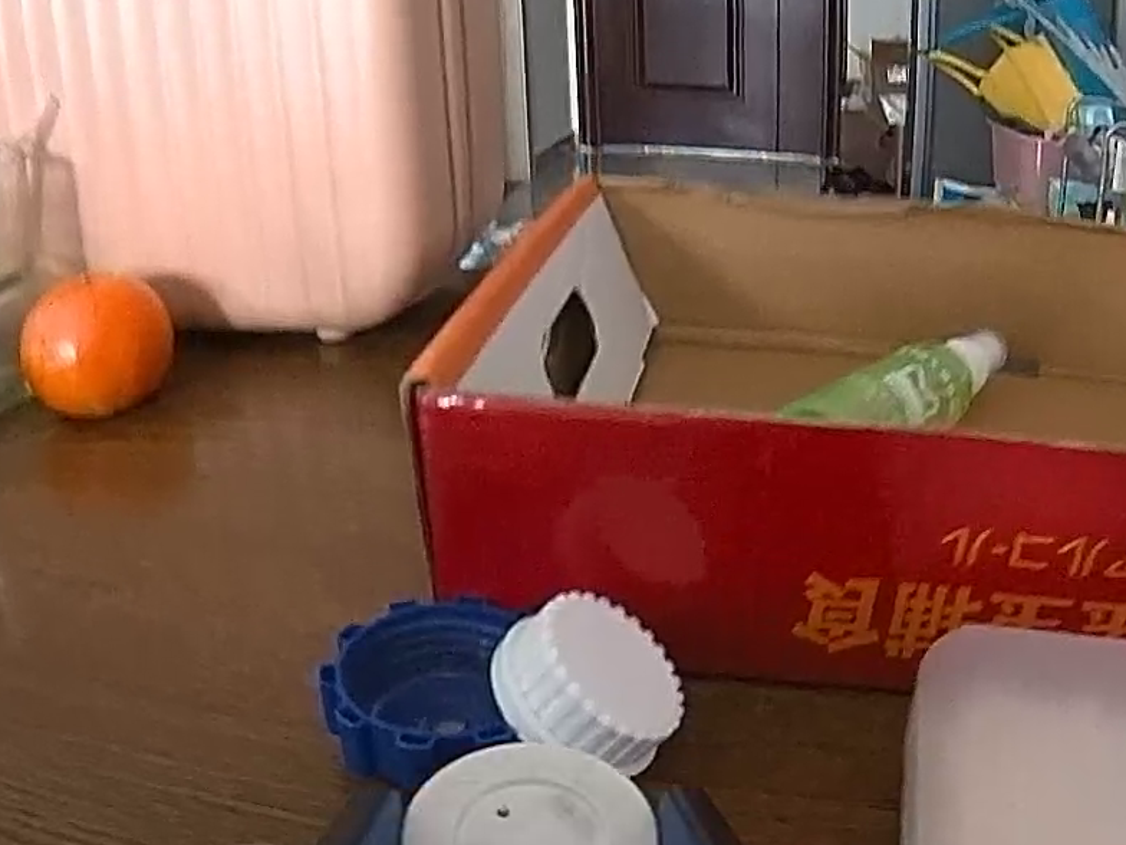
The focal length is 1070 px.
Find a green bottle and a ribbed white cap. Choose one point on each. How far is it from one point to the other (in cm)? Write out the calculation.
Green bottle: at (902, 381), depth: about 32.6 cm
Ribbed white cap: at (593, 673), depth: about 21.4 cm
Offset across the image: about 13.3 cm
Depth offset = 32.6 - 21.4 = 11.2 cm
Straight-line distance = sqrt(offset across the image^2 + depth offset^2) = sqrt(13.3^2 + 11.2^2) = 17.4 cm
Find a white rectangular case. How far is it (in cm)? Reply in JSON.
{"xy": [1082, 788], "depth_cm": 16.1}
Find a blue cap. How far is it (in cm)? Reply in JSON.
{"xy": [407, 687], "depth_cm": 23.3}
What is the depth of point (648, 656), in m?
0.23
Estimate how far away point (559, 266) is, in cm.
34.3
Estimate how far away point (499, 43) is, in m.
0.48
